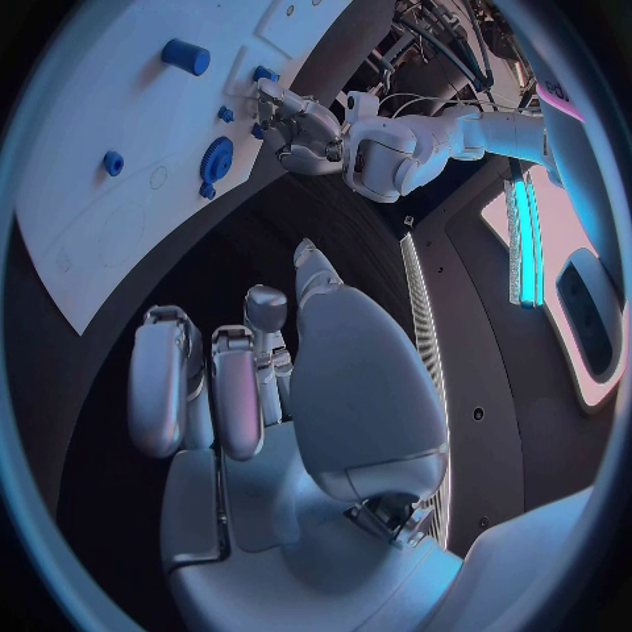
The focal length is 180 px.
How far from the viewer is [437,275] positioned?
175.2 centimetres

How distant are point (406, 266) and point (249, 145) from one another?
2.579m

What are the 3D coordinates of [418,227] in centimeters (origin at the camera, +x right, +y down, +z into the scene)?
(175.1, -116.6, 247.8)

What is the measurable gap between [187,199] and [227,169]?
71mm

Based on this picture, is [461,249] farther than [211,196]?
Yes

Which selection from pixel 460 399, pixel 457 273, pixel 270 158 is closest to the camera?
pixel 270 158

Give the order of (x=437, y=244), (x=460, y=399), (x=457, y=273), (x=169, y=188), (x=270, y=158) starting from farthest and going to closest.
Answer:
(x=437, y=244), (x=457, y=273), (x=460, y=399), (x=270, y=158), (x=169, y=188)

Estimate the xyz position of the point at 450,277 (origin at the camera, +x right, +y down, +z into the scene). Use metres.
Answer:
(1.525, -0.338, 1.574)

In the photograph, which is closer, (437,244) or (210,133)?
(210,133)

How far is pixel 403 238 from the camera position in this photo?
2.683 m

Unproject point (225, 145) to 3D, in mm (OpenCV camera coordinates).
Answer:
(-122, -194, 191)

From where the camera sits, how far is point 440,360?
1326mm

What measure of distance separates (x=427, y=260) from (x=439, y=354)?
114.8 cm

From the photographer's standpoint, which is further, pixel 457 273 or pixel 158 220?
pixel 457 273

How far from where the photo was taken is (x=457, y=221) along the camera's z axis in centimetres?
174.5

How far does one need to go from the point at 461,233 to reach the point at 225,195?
247.0 cm

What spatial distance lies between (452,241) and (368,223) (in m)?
1.104

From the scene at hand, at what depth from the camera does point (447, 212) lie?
197.9 centimetres

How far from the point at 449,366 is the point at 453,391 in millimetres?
190

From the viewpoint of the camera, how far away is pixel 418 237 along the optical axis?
93.51 inches

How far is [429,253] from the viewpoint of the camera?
2.014m

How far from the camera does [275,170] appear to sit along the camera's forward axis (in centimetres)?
52.0

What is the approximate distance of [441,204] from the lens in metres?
2.148
